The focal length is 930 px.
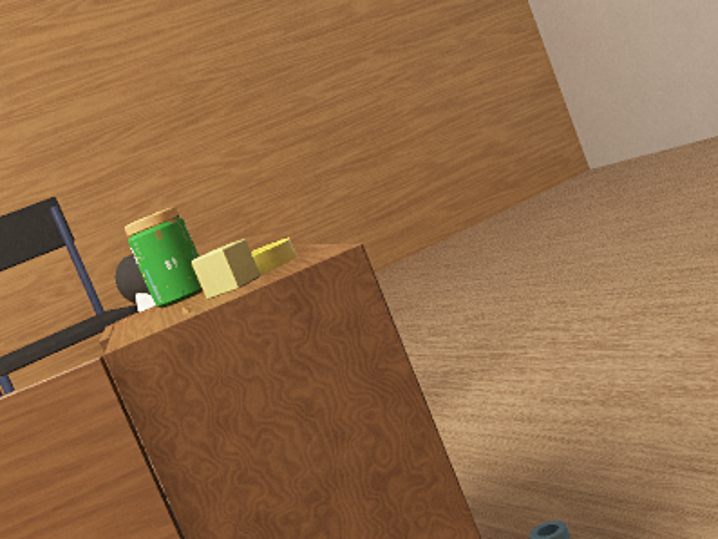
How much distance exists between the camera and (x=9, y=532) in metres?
0.89

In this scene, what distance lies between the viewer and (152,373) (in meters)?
0.89

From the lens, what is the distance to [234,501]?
3.004 feet

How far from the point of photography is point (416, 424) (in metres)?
0.96

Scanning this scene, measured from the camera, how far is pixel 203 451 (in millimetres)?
907

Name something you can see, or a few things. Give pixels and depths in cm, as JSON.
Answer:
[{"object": "block", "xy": [226, 268], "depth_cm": 100.8}, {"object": "jar", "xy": [165, 257], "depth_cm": 115.0}]

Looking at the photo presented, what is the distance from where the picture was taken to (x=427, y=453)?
96.1 cm

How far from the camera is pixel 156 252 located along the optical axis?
1149 mm
